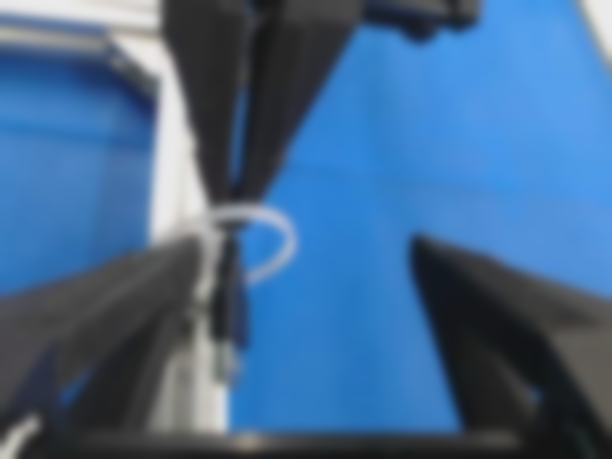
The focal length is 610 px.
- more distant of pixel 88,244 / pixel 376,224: pixel 376,224
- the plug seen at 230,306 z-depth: 17.7 cm
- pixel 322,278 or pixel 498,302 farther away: pixel 322,278
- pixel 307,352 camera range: 25.5 cm
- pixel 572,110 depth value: 41.2 cm
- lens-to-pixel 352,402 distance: 24.5 cm
